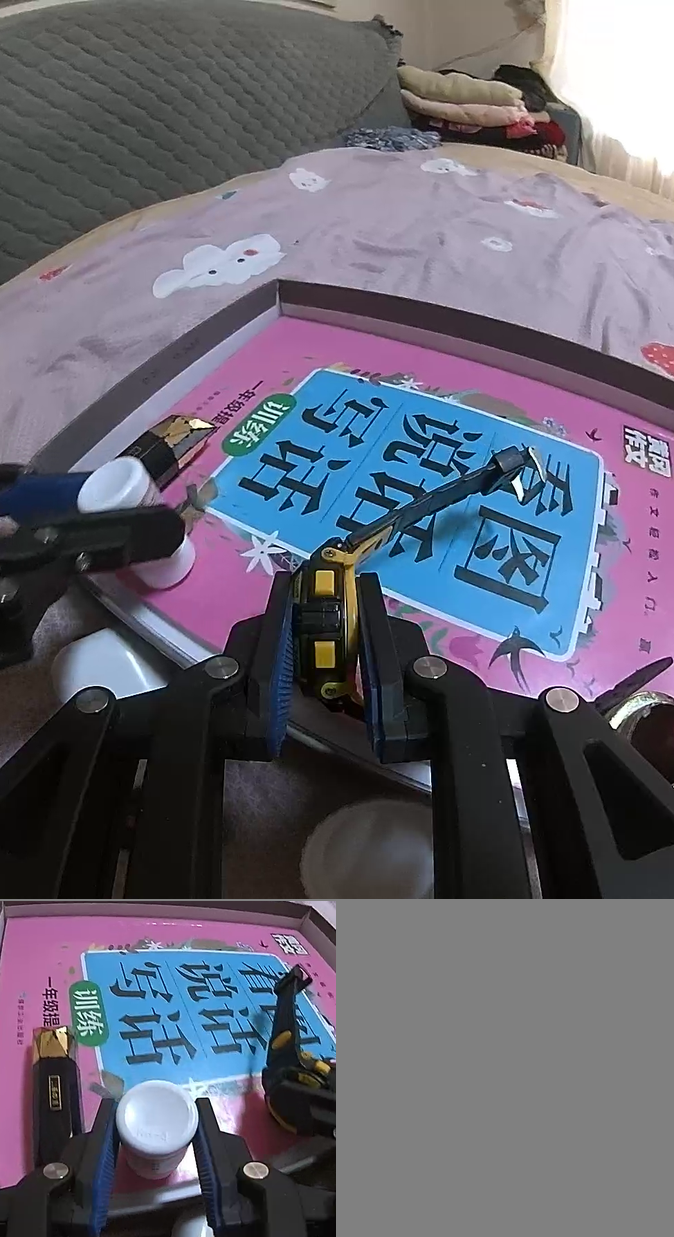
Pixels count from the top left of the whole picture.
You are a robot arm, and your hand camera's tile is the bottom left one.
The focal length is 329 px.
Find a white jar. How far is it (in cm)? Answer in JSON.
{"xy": [156, 1120], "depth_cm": 9.9}
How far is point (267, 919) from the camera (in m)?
0.301
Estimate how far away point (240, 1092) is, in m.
0.170
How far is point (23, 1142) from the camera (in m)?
0.129
